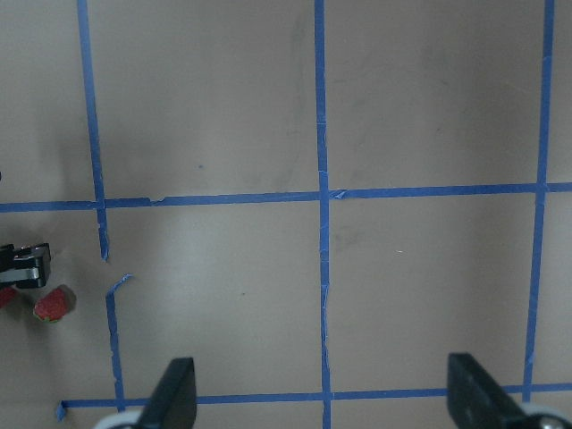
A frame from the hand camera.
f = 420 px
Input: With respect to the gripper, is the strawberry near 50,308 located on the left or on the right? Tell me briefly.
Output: The strawberry near 50,308 lies to the gripper's left.
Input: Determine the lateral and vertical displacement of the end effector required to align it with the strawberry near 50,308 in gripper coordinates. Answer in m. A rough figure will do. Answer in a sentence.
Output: It's 0.27 m left and 0.07 m down in the gripper's frame.
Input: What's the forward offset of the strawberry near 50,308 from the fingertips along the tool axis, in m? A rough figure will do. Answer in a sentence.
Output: Depth-wise, along the approach, the strawberry near 50,308 lies in front of the fingers by 0.27 m.
